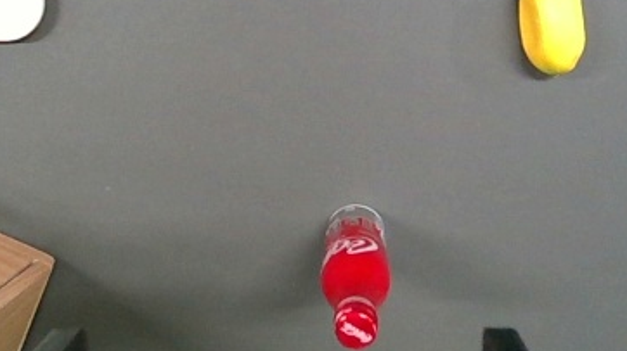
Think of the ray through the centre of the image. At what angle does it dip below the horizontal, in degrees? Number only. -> 76
